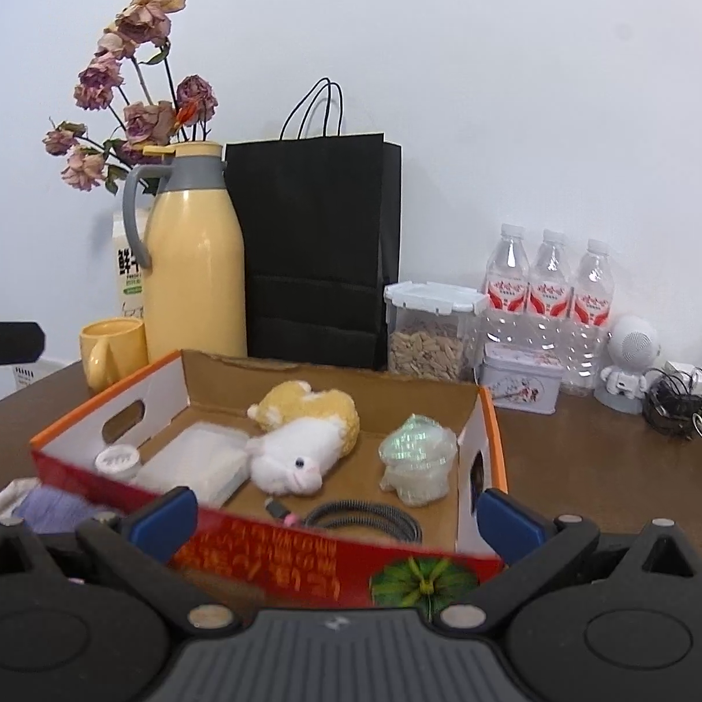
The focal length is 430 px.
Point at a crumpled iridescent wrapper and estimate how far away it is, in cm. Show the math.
Position in the image: (417, 457)
Edges: (379, 452), (453, 469)
Apparent size = √((453 - 379)² + (469 - 452)²) = 76 px
Physical size ≈ 6.0 cm
Depth = focal length · physical size / apparent size = 430 · 6.0 / 76 = 33.9 cm
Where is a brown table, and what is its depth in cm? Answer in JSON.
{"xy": [598, 475], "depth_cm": 37.6}
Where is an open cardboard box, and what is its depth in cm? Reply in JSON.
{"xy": [338, 573], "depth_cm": 21.7}
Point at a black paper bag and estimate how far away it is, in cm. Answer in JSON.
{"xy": [315, 244], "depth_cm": 55.1}
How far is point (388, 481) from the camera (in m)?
0.336
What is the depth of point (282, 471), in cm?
32.0
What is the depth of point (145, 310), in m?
0.512
